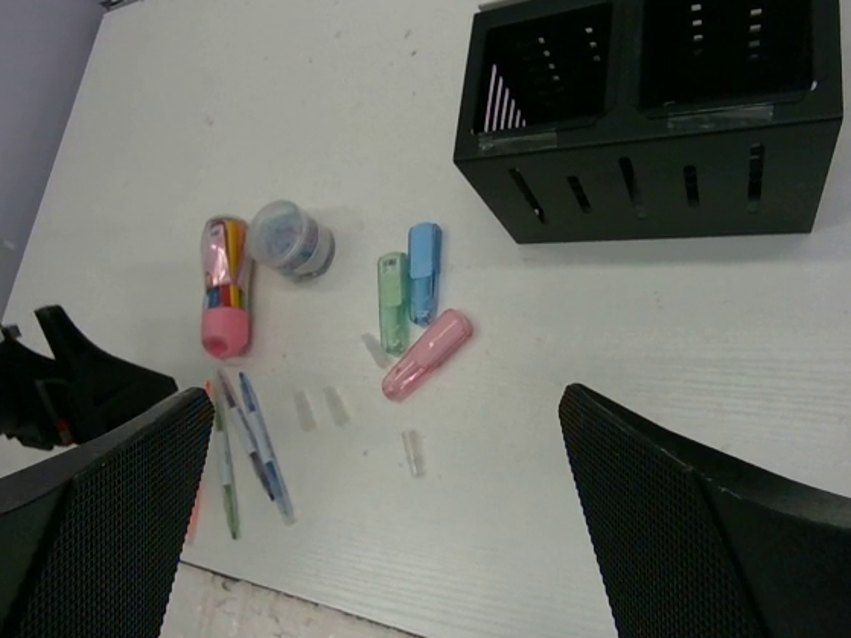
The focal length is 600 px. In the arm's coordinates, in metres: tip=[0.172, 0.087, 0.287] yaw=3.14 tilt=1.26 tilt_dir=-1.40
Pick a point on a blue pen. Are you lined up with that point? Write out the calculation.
Blue pen: at (425, 236)
Going straight down, the gripper lands at: (607, 464)
Error right in the image ≈ -0.118 m
Error up in the image ≈ 0.184 m
Image right, in the arm's axes = (cos(yaw), sin(yaw)) = (cos(3.14), sin(3.14)) = (-1.000, 0.002)
Image up, in the arm's axes = (-sin(yaw), cos(yaw)) = (-0.002, -1.000)
Move = error right · image right + error up · image up = -0.118 · (-1.000, 0.002) + 0.184 · (-0.002, -1.000) = (0.118, -0.184) m
Goal = tip + move = (0.172, 0.087) + (0.118, -0.184) = (0.290, -0.097) m
Distance to move = √(0.118² + (-0.184)²) = 0.219 m
Lined up (within 0.02 m)? 0.219 ≥ 0.02, so no
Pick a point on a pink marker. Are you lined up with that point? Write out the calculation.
Pink marker: at (451, 329)
Going straight down, the gripper lands at: (607, 464)
Error right in the image ≈ -0.098 m
Error up in the image ≈ 0.102 m
Image right, in the arm's axes = (cos(yaw), sin(yaw)) = (cos(3.14), sin(3.14)) = (-1.000, 0.002)
Image up, in the arm's axes = (-sin(yaw), cos(yaw)) = (-0.002, -1.000)
Move = error right · image right + error up · image up = -0.098 · (-1.000, 0.002) + 0.102 · (-0.002, -1.000) = (0.098, -0.102) m
Goal = tip + move = (0.172, 0.087) + (0.098, -0.102) = (0.270, -0.015) m
Distance to move = √(0.098² + (-0.102)²) = 0.141 m
Lined up (within 0.02 m)? 0.141 ≥ 0.02, so no
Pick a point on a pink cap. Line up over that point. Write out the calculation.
Pink cap: at (224, 329)
Going straight down, the gripper lands at: (607, 464)
Error right in the image ≈ -0.304 m
Error up in the image ≈ 0.127 m
Image right, in the arm's axes = (cos(yaw), sin(yaw)) = (cos(3.14), sin(3.14)) = (-1.000, 0.002)
Image up, in the arm's axes = (-sin(yaw), cos(yaw)) = (-0.002, -1.000)
Move = error right · image right + error up · image up = -0.304 · (-1.000, 0.002) + 0.127 · (-0.002, -1.000) = (0.304, -0.128) m
Goal = tip + move = (0.172, 0.087) + (0.304, -0.128) = (0.476, -0.041) m
Distance to move = √(0.304² + (-0.128)²) = 0.330 m
Lined up before the move (within 0.02 m)? 0.330 ≥ 0.02, so no
